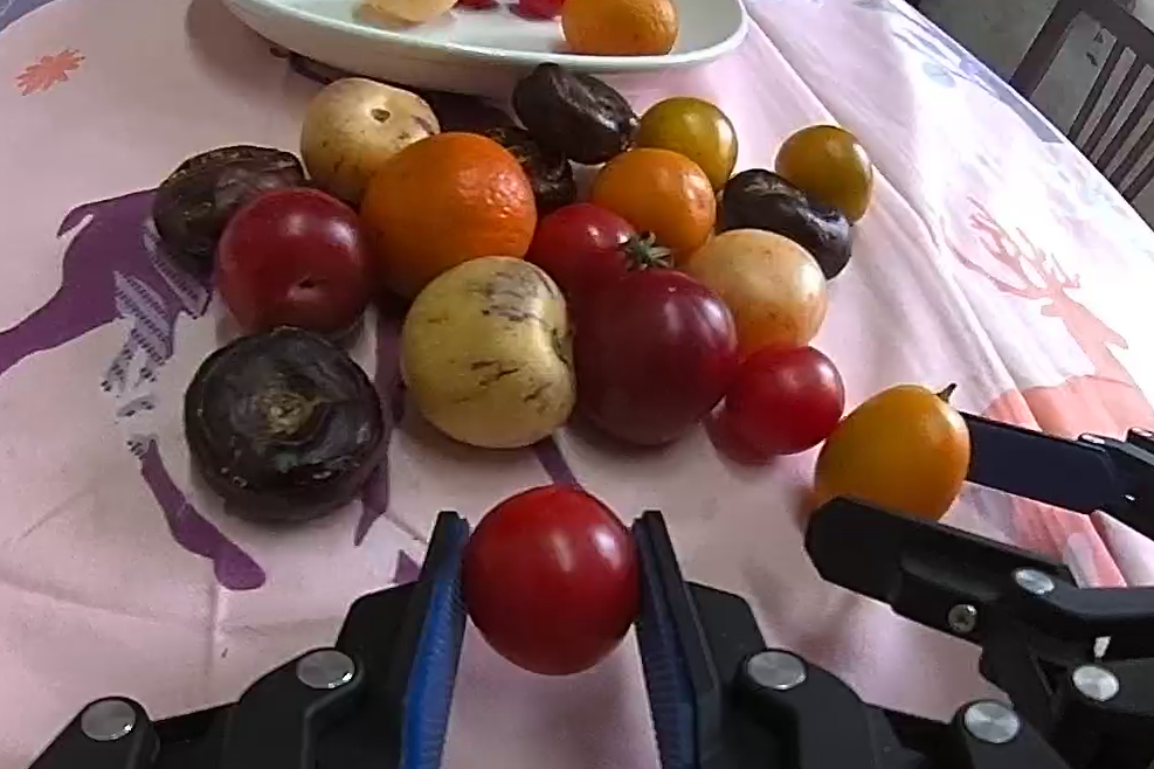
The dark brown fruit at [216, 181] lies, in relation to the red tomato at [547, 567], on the left side of it in the image.
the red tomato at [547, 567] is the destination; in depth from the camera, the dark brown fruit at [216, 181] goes closer
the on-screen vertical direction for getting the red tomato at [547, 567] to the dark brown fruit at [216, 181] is up
